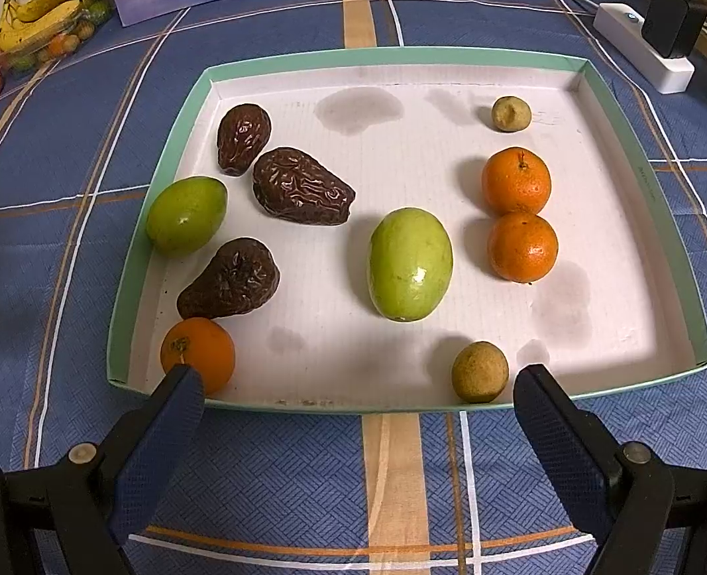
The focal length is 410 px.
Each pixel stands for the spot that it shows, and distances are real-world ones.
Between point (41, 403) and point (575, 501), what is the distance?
26.5 centimetres

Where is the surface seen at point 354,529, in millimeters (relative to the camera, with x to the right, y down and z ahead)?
(0, 105, 154)

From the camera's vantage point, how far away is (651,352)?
0.562ft

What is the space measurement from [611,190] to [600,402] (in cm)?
13.3

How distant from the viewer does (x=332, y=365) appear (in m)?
0.188

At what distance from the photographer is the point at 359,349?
190 millimetres

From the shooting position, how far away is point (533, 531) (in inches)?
5.65

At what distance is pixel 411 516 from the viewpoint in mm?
155

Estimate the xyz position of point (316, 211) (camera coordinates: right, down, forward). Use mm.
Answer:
(-19, -39, 205)

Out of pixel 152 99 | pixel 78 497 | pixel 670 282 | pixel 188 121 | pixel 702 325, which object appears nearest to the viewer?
pixel 78 497

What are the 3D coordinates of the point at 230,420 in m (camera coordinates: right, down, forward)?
(-0.058, 0.064, 0.180)

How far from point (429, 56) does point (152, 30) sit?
1.106 ft

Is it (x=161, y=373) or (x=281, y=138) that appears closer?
(x=161, y=373)

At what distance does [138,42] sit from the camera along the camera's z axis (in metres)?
0.347

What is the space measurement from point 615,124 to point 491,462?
0.733ft

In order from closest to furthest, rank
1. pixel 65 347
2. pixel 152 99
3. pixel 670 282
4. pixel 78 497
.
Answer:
pixel 78 497
pixel 670 282
pixel 65 347
pixel 152 99

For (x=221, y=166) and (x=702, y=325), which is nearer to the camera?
(x=702, y=325)

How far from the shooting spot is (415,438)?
0.171 m

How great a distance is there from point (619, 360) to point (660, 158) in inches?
6.55

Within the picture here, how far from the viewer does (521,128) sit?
23.1 centimetres

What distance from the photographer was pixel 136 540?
0.499ft

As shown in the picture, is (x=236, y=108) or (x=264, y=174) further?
(x=236, y=108)

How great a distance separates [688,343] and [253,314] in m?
0.229
